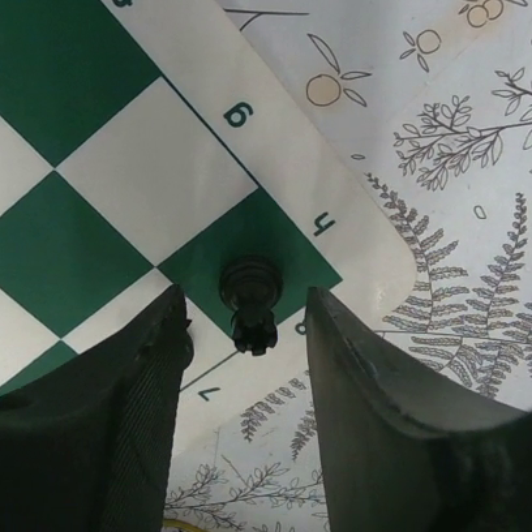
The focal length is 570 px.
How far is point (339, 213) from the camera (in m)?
0.153
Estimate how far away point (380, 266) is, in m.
0.161
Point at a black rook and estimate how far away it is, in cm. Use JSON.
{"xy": [251, 283], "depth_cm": 15.1}
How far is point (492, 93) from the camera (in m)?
0.143
